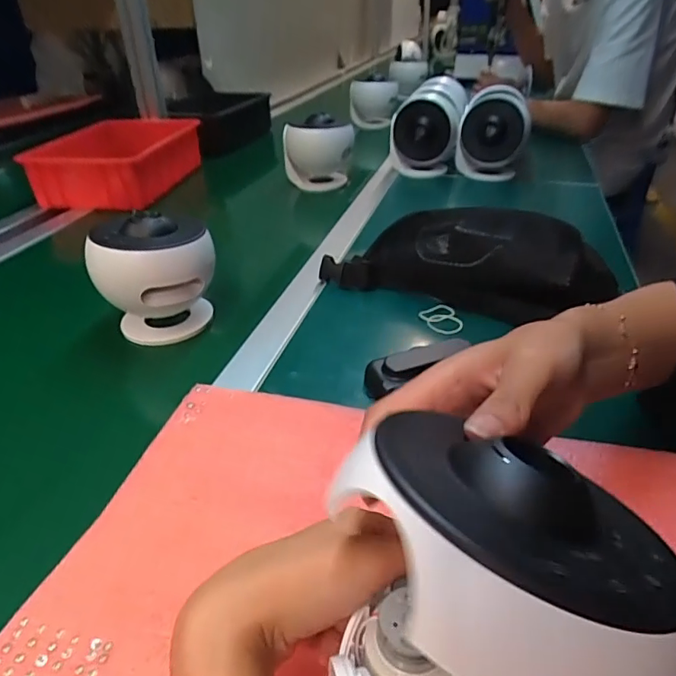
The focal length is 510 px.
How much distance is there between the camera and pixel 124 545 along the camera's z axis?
305 mm

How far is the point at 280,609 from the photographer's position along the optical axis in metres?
0.181

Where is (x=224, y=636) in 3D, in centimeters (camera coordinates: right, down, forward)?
(-3.8, 10.0, 17.0)

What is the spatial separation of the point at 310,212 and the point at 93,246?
0.564 m

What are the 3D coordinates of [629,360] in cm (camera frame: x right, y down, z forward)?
(16.5, 1.3, 28.8)

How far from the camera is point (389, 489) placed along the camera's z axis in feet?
0.474

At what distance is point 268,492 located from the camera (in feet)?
1.099

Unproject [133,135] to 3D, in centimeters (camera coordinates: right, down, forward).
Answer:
(-40.6, -40.3, 100.9)

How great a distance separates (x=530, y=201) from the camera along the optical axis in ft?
2.945

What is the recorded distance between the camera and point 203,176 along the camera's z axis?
1.123m

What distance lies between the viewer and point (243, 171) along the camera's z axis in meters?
1.239

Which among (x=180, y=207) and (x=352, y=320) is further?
(x=180, y=207)

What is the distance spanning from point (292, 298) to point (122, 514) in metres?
0.307

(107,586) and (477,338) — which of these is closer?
(107,586)

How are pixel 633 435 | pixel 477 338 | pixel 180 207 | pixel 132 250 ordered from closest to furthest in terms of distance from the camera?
pixel 633 435, pixel 132 250, pixel 477 338, pixel 180 207

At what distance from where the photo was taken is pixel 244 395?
0.410 metres

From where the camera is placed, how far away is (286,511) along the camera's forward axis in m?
0.325

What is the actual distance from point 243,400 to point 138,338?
17.4 cm

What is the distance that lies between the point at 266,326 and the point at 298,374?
0.081m

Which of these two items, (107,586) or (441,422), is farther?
(107,586)

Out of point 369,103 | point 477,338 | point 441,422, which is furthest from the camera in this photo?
point 369,103

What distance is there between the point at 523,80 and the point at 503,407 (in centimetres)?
140.8

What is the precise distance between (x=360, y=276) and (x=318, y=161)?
15.79 inches
